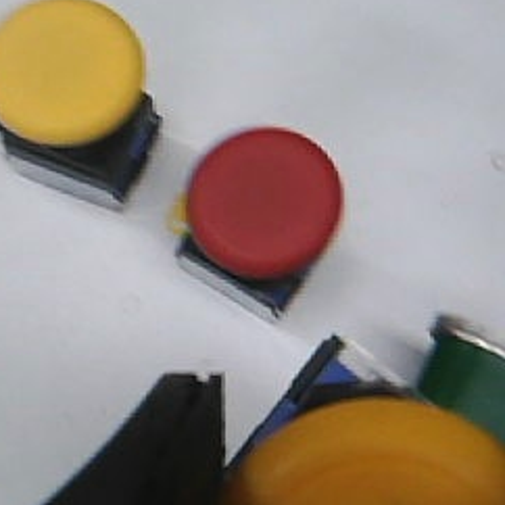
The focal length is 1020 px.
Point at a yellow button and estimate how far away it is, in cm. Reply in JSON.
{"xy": [65, 67], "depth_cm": 24.9}
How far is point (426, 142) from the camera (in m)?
0.339
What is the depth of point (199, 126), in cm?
32.9
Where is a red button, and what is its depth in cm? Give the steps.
Location: (263, 190)
Edges: (186, 203), (341, 203)
Size in the image = 341 − 186 = 155 px
True size ≈ 3.8 cm
Depth = focal length × true size / size in the image = 1020 × 3.8 / 155 = 25.0 cm
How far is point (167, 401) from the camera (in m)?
0.109
